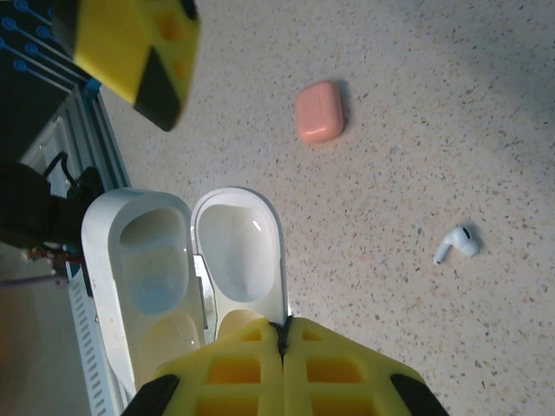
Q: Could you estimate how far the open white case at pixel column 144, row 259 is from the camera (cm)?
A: 10 cm.
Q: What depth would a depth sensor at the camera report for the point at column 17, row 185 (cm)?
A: 38 cm.
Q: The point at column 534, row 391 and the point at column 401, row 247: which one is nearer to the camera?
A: The point at column 534, row 391.
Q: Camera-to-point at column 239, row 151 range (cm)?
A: 38 cm.
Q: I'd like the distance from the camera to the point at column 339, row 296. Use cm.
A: 28 cm.
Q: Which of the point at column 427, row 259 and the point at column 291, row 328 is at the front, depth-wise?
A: The point at column 291, row 328.
